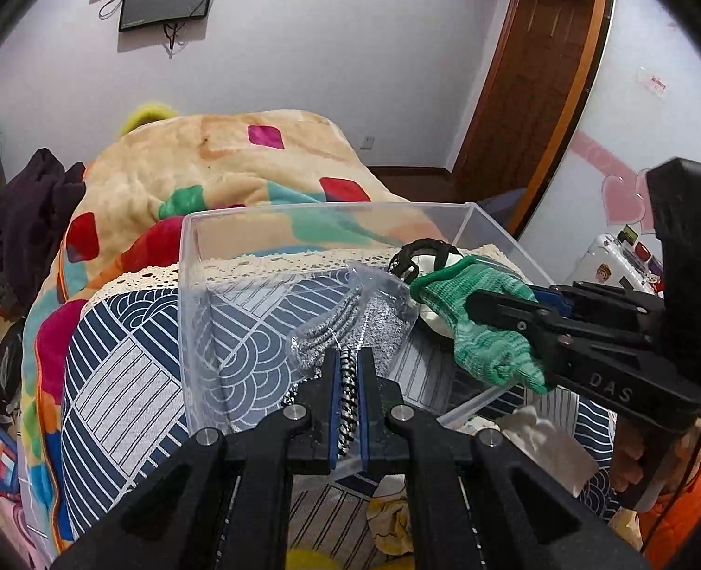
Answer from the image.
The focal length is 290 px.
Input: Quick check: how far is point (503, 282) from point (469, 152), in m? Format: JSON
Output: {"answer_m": 2.209}
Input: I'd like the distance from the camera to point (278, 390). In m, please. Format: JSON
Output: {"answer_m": 0.164}
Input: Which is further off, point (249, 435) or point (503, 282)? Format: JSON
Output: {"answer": "point (503, 282)"}
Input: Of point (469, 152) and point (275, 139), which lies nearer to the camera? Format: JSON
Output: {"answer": "point (275, 139)"}
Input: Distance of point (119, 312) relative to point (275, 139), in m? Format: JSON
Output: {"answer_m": 0.543}
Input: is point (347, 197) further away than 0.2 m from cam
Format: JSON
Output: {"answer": true}
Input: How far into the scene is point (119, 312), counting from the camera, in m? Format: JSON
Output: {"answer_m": 0.171}
